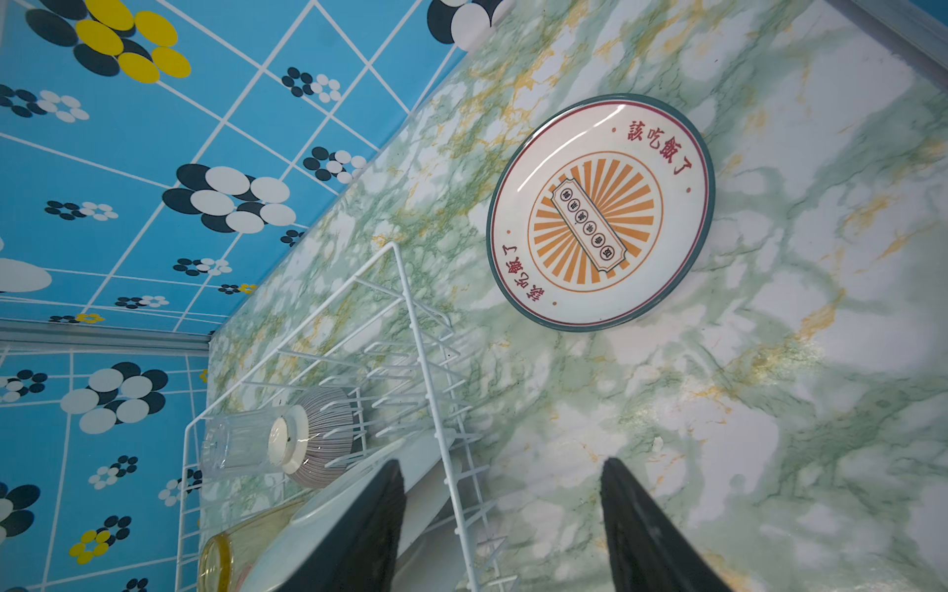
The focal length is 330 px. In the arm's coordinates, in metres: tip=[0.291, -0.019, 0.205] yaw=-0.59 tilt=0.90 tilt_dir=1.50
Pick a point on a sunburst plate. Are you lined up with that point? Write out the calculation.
Sunburst plate: at (600, 212)
Spot straight below the gripper: (634, 420)
Gap right in the picture: about -0.007 m
Gap up in the picture: about 0.163 m
Picture right, in the arm's axes = (cos(yaw), sin(yaw)) = (cos(-0.59), sin(-0.59)) = (0.831, -0.556)
Picture up, in the arm's axes = (-sin(yaw), cos(yaw)) = (0.556, 0.831)
Move = gap right * picture right + gap up * picture up = -0.007 * (0.831, -0.556) + 0.163 * (0.556, 0.831) = (0.085, 0.139) m
New position = tip + move = (0.291, -0.019) + (0.085, 0.139) = (0.376, 0.120) m
Length of the move = sqrt(0.085^2 + 0.139^2) = 0.163 m
Lined up (within 0.02 m)? 0.163 >= 0.02, so no
